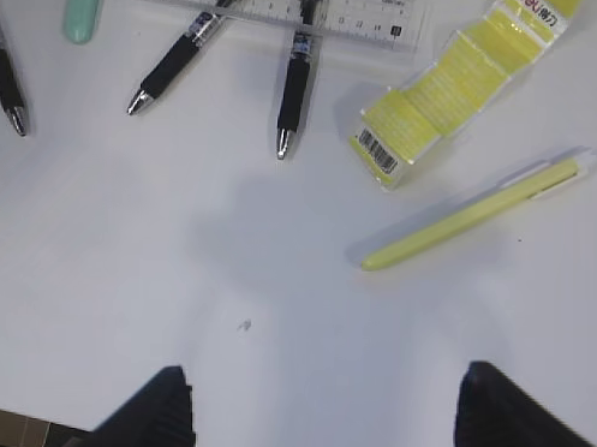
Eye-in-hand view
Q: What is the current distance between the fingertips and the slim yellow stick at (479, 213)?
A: About 19.7 cm
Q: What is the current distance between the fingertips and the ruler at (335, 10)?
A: About 25.5 cm
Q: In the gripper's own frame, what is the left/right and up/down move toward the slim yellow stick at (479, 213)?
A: Right: 8.3 cm; down: 2.9 cm
